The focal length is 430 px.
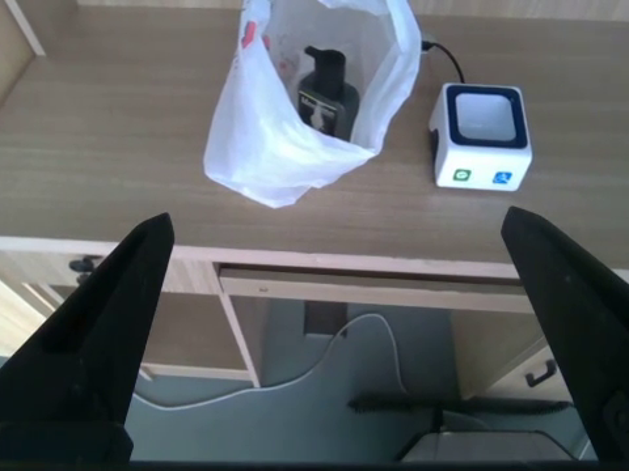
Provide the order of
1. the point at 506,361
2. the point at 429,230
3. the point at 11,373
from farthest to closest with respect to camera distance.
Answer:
the point at 506,361
the point at 429,230
the point at 11,373

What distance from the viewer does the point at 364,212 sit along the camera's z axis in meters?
0.49

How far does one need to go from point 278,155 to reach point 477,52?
1.466 ft

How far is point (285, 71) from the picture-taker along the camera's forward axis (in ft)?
2.02

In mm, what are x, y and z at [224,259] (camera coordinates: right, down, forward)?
(-98, 27, 468)

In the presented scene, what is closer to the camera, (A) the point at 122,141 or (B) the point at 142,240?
(B) the point at 142,240

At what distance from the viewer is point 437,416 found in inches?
40.35

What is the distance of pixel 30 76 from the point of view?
0.61 metres

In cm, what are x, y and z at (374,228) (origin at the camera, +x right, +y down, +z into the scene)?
(6.3, -0.7, 47.8)

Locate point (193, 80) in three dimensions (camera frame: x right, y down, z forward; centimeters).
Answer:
(-17.3, -21.9, 61.5)

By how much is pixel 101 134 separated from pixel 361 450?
2.765ft

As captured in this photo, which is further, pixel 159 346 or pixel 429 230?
pixel 159 346

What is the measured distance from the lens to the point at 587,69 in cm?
65.6

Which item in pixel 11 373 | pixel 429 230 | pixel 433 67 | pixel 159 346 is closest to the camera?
pixel 11 373

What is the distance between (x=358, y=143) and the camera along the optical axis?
42.2cm

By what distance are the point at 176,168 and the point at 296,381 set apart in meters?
0.71

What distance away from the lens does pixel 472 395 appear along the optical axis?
98.6 cm

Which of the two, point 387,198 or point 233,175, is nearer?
point 233,175

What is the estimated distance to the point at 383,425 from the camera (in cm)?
101.2

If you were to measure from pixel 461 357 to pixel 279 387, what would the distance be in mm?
445

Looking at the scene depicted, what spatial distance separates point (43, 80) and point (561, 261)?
70.9 centimetres

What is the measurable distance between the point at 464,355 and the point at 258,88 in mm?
878

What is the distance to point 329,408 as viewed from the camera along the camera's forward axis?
1.03 meters
